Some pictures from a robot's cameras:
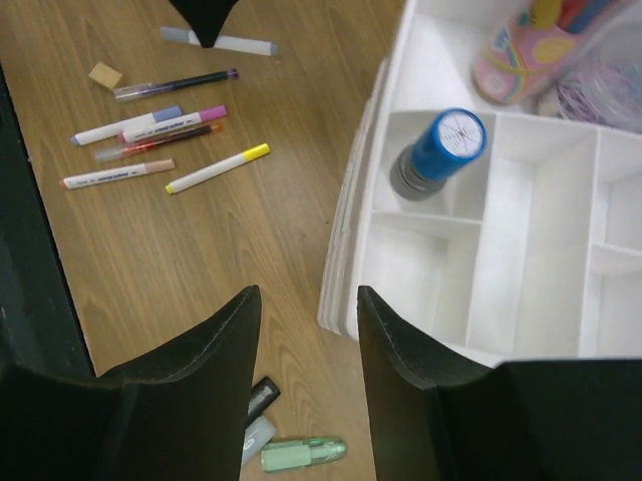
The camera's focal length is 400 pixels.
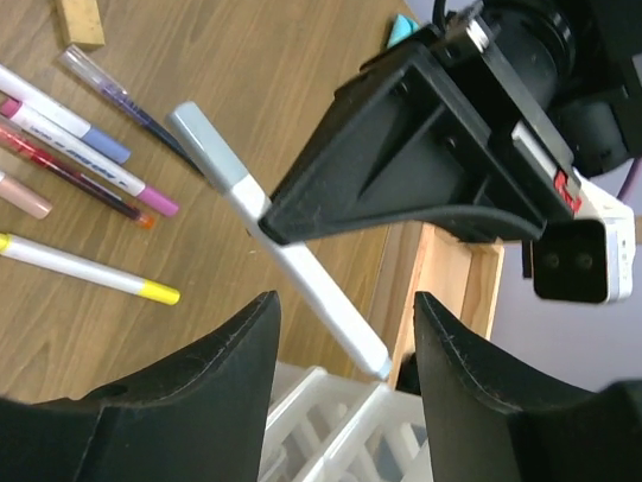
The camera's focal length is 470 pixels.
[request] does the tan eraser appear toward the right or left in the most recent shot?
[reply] left
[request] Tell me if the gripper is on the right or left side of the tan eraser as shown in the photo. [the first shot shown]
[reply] right
